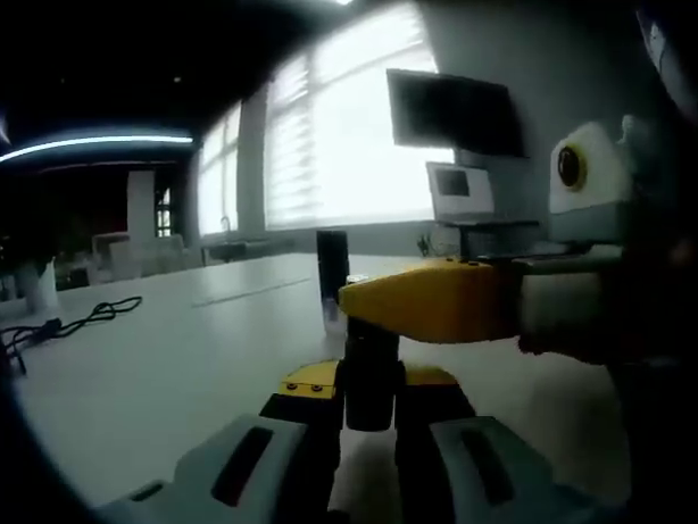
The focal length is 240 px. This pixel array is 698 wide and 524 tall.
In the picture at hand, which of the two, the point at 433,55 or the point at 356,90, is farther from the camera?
the point at 356,90

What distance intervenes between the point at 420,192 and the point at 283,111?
1593mm

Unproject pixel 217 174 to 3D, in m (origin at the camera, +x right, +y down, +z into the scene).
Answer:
(-1.815, -1.185, 2.836)

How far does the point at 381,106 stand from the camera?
4.367 ft

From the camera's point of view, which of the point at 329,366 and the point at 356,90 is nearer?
the point at 329,366

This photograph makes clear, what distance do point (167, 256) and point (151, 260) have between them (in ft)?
0.316

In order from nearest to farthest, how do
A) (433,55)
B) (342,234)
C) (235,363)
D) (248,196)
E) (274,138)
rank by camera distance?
1. (235,363)
2. (342,234)
3. (433,55)
4. (274,138)
5. (248,196)

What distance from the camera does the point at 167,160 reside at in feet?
10.655

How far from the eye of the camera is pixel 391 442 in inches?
4.35

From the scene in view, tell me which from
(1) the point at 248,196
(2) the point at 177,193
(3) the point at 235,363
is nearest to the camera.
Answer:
(3) the point at 235,363

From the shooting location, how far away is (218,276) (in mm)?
707

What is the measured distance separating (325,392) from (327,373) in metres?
0.015

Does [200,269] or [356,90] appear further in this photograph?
[356,90]

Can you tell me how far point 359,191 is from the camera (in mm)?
1517

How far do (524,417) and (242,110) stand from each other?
3357 mm

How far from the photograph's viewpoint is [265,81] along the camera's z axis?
2.094 metres

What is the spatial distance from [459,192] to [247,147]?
2370 mm

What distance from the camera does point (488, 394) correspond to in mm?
134

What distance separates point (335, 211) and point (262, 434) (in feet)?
5.421

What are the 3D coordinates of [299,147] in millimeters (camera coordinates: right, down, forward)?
(-416, -944, 1825)

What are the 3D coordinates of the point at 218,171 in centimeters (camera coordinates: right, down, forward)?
(-178.4, -122.1, 280.5)

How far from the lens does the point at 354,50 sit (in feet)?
4.526

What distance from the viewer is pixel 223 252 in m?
1.955
